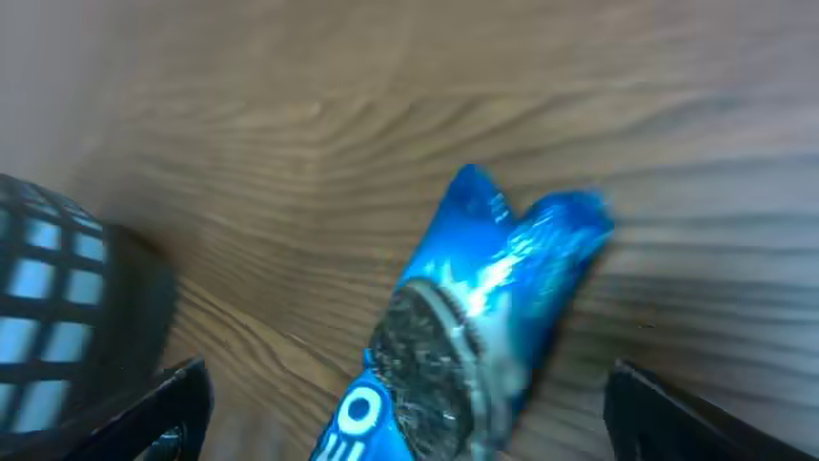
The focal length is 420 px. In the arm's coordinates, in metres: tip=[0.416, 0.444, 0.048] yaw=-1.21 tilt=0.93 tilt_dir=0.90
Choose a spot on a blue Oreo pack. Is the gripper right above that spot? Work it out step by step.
Blue Oreo pack: pixel (430, 405)
Going straight down, the gripper lands at: (432, 380)
Gap right in the image ≈ -0.001 m
Gap up in the image ≈ -0.006 m
Image right, in the arm's axes = (cos(yaw), sin(yaw)) = (cos(-1.21), sin(-1.21)) = (0.353, -0.936)
Image up, in the arm's axes = (-sin(yaw), cos(yaw)) = (0.936, 0.353)
Move = gap right × image right + gap up × image up = -0.001 × (0.353, -0.936) + (-0.006) × (0.936, 0.353) = (-0.006, -0.001) m
Goal = tip + move = (0.416, 0.444) + (-0.006, -0.001) = (0.410, 0.443) m
Distance to move = √((-0.006)² + (-0.001)²) = 0.006 m
Lined up (within 0.02 m)? 0.006 < 0.02, so yes
